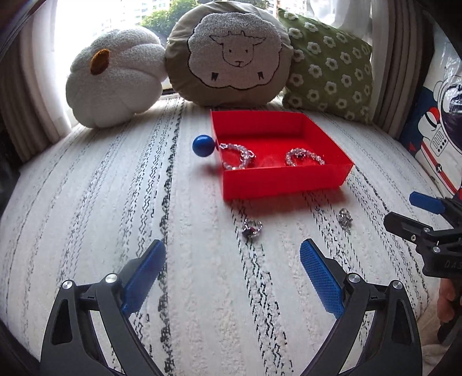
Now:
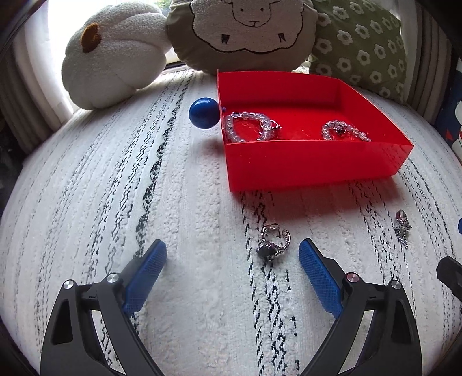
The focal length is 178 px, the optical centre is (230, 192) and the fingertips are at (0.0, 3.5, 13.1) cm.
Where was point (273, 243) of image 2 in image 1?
[251, 227]
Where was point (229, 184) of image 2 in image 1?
[223, 196]
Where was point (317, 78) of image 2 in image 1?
[286, 115]
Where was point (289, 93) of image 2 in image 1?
[263, 127]
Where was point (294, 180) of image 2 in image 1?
[263, 191]
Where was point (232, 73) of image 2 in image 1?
[223, 113]
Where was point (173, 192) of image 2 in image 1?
[185, 200]
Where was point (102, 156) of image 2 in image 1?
[117, 172]
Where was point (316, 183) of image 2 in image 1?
[278, 193]
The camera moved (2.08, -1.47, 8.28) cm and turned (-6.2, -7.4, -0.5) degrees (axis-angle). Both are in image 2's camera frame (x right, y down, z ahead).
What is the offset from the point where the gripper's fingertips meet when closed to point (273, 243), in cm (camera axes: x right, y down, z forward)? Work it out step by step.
Same point in image 1: (251, 227)
Lens distortion: small
Corrected for the turn = (251, 227) rotated by (6.2, 7.4, 0.5) degrees = (274, 208)
Shift in y = 208 - 243 = -35 px
Pixels from centre = 208 - 192 = 16 px
Depth = (focal length * move down - pixels from centre * move ahead) / shift = (178 * (-1.47) - 16 * 8.28) / (-35) = (-261.66 - 132.48) / (-35) = -394.14 / (-35) = 11.3 cm
Right of the camera: about 2.9 cm
Down from the camera: about 3.5 cm
Offset = (right, down, depth) - fingertips = (2.9, 3.5, 11.3) - (0.0, 3.5, 13.1) = (2.9, 0.0, -1.8) cm
Between the fingers? maybe
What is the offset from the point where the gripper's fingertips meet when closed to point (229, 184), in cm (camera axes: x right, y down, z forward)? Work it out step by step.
Same point in image 1: (223, 196)
Lens distortion: small
Corrected for the turn = (223, 196) rotated by (6.2, 7.4, 0.5) degrees = (246, 177)
Shift in x = 246 - 229 = 17 px
Pixels from centre = 246 - 230 = 16 px
Depth = (focal length * move right - pixels from centre * move ahead) / shift = (178 * 2.08 - 16 * 8.28) / 17 = (370.24 - 132.48) / 17 = 237.76 / 17 = 14.0 cm
Right of the camera = (x - centre x) * depth / focal length = (229 - 230) * 14.0 / 178 = -0.1 cm
Down from the camera = (y - centre y) * depth / focal length = (184 - 192) * 14.0 / 178 = -0.6 cm
Offset = (right, down, depth) - fingertips = (-0.1, -0.6, 14.0) - (0.0, 3.5, 13.1) = (-0.1, -4.1, 0.9) cm
Between the fingers? no
